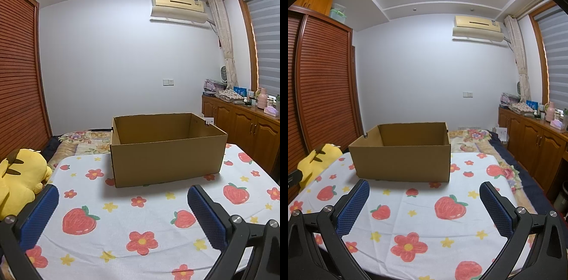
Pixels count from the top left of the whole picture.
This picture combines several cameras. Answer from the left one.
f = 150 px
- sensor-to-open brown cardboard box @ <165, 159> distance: 0.36m
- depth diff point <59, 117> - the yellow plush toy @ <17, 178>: 1.61m
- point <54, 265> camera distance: 0.17m
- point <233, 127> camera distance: 1.66m
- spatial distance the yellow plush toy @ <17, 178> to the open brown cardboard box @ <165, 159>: 0.62m
